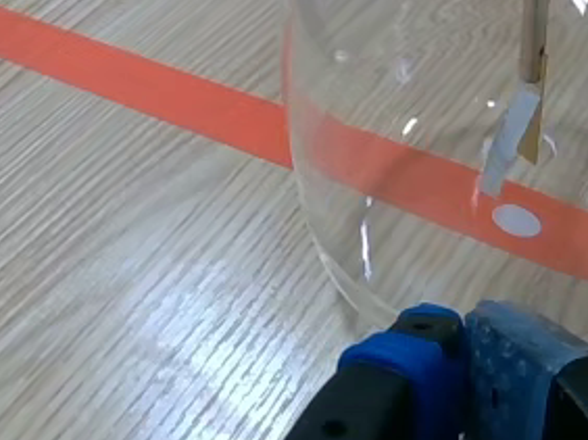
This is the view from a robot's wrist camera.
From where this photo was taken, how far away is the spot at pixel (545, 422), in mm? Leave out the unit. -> 115
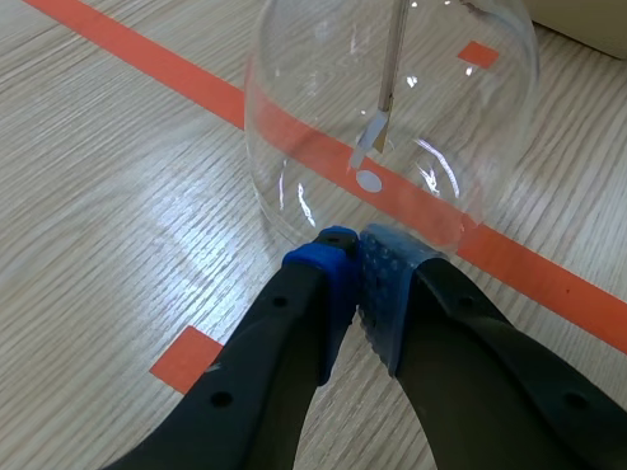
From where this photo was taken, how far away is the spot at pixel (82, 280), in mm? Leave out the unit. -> 181
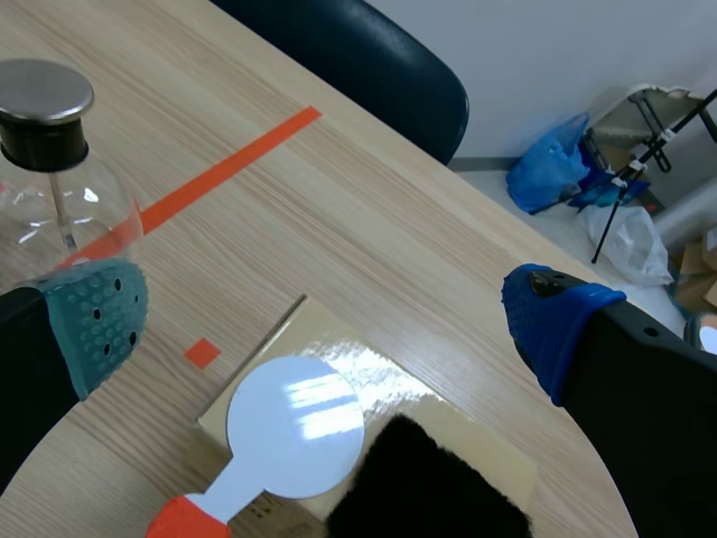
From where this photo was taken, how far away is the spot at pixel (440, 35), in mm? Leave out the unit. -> 1212
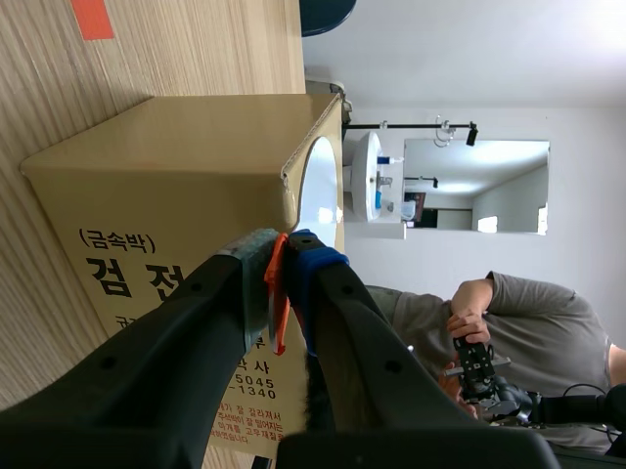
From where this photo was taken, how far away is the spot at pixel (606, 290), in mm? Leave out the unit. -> 2287
